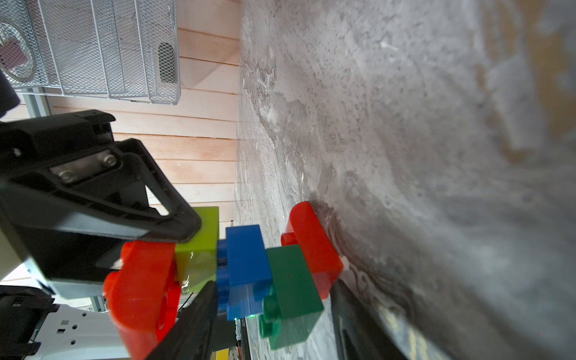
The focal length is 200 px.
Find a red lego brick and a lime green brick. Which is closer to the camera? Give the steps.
Red lego brick: pixel (304, 231), depth: about 11.5 cm
Lime green brick: pixel (195, 254), depth: about 9.5 cm
Compare the depths: 9.5 < 11.5
Closer: lime green brick
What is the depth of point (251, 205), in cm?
34.4
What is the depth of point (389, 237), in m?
0.075
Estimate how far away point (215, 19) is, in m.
0.461
